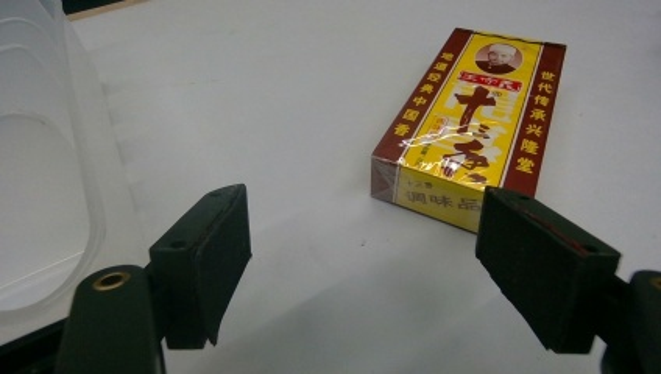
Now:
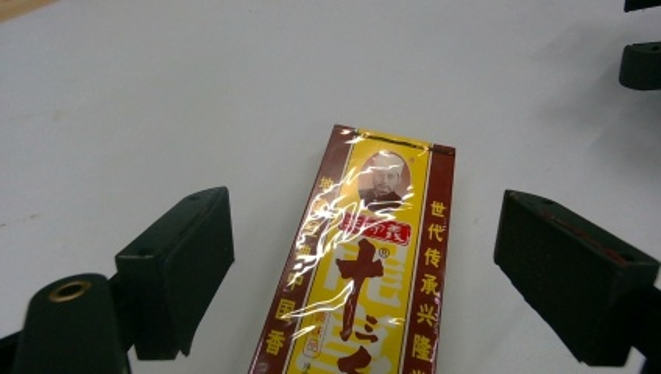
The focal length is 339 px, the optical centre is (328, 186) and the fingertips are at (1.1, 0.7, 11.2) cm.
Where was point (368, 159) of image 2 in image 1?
[484, 46]
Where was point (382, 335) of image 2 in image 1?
[494, 136]
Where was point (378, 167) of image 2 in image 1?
[492, 50]
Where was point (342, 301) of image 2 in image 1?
[459, 115]
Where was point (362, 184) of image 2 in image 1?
[479, 58]
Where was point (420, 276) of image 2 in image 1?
[529, 109]
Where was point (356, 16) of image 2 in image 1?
out of view
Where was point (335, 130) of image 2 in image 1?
[456, 30]
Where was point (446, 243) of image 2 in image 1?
[555, 95]
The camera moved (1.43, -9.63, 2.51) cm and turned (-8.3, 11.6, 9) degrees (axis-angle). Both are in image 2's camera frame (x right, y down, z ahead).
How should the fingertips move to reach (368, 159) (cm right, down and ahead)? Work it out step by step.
Match in image 1: (484, 46)
Lens distortion: small
Without the rotation = (484, 46) rotated by (8.3, -11.6, -9) degrees = (388, -22)
Parallax in y = -22 − 159 = -181 px
Pixels from centre = -22 − 186 = -208 px
Depth = (focal length × move down − pixels from centre × move ahead) / parallax = (339 × (-9.63) − (-208) × 2.51) / (-181) = (-3264.57 − (-522.08)) / (-181) = -2742.49 / (-181) = 15.2 cm
Right of the camera = (x − centre x) × depth / focal length = (368 − 328) × 15.2 / 339 = 1.8 cm
Down from the camera = (y − centre y) × depth / focal length = (159 − 186) × 15.2 / 339 = -1.2 cm
From the fingertips = (right, down, depth) − fingertips = (1.8, -1.2, 15.2) − (1.1, 0.7, 11.2) = (0.7, -1.9, 4.0) cm
If I closed now, would that point be between the fingertips? no
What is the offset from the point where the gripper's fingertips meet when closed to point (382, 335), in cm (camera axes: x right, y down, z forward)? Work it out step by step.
Match in image 1: (494, 136)
Lens distortion: small
Without the rotation = (494, 136) rotated by (8.3, -11.6, -9) degrees = (407, 70)
Parallax in y = 70 − 335 = -265 px
Pixels from centre = 70 − 186 = -116 px
Depth = (focal length × move down − pixels from centre × move ahead) / parallax = (339 × (-9.63) − (-116) × 2.51) / (-265) = (-3264.57 − (-291.16)) / (-265) = -2973.41 / (-265) = 11.2 cm
Right of the camera = (x − centre x) × depth / focal length = (382 − 328) × 11.2 / 339 = 1.8 cm
Down from the camera = (y − centre y) × depth / focal length = (335 − 186) × 11.2 / 339 = 4.9 cm
From the fingertips = (right, down, depth) − fingertips = (1.8, 4.9, 11.2) − (1.1, 0.7, 11.2) = (0.7, 4.2, 0.0) cm
If I closed now, would that point be between the fingertips? no
